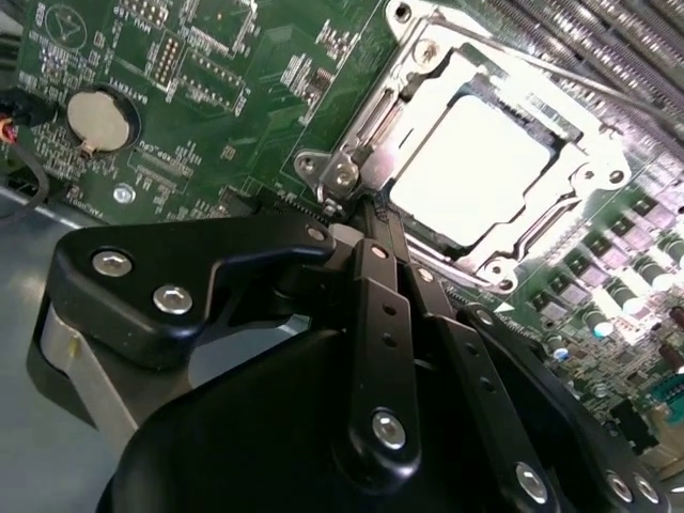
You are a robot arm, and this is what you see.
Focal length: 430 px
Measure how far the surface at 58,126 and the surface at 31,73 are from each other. roughly 1.8 cm
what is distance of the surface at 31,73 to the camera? 13.8 cm, roughly.
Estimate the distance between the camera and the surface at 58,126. About 14.6 cm.
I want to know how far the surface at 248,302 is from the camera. 11.0 cm.
